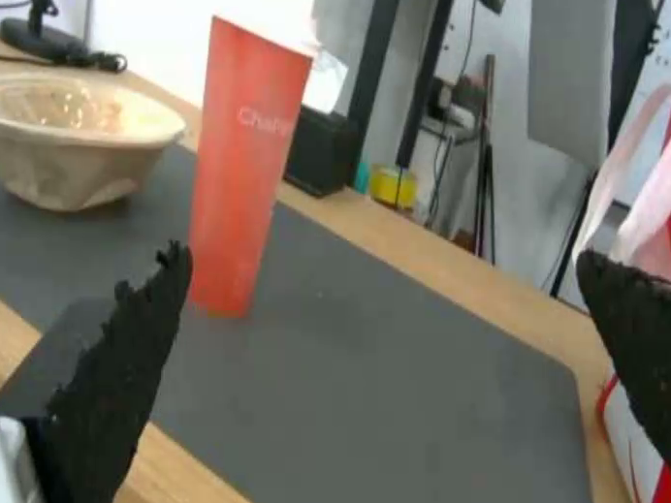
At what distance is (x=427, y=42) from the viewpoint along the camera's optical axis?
1.43m

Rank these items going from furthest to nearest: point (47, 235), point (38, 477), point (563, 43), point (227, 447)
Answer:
1. point (563, 43)
2. point (47, 235)
3. point (227, 447)
4. point (38, 477)

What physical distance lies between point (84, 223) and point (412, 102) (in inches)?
47.60

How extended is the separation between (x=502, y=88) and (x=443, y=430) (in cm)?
251.1

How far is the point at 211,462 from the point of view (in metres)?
0.28

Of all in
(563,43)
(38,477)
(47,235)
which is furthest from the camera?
(563,43)

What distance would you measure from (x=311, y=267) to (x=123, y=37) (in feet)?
2.56

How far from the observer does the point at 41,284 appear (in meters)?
0.34

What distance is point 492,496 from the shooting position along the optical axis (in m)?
0.33

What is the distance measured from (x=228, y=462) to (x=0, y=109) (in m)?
0.33

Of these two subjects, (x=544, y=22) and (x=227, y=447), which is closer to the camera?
(x=227, y=447)

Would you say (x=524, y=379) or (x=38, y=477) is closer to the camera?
(x=38, y=477)

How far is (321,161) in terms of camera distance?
0.74 m

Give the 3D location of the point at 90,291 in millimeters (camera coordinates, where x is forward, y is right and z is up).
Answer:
(352, -181, -22)

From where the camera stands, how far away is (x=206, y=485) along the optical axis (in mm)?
264

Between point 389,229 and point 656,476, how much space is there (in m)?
0.42

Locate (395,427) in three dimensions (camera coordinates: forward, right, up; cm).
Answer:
(35.3, 4.5, -10.0)

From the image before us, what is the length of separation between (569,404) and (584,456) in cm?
7.0

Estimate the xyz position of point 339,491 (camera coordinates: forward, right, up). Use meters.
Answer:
(0.291, 0.003, -0.112)

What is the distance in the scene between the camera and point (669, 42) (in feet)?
6.65

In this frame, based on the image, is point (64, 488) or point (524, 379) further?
point (524, 379)

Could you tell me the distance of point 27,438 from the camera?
0.07 meters

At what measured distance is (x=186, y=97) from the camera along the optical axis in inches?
39.06
